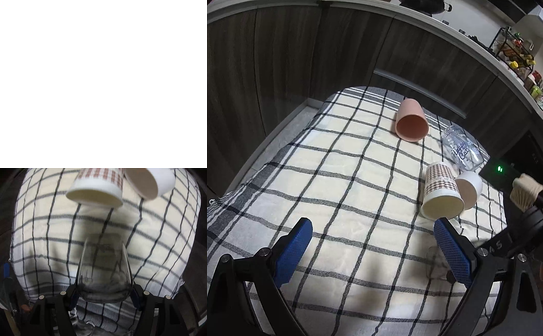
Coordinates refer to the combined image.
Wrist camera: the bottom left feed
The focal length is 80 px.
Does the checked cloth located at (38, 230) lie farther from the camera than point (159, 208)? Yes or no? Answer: yes
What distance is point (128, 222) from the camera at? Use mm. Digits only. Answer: 130
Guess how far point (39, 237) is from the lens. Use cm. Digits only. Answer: 14.2
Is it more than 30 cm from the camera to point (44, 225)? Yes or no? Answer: no
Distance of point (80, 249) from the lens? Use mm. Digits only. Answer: 159
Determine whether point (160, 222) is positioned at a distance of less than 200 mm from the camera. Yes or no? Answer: yes
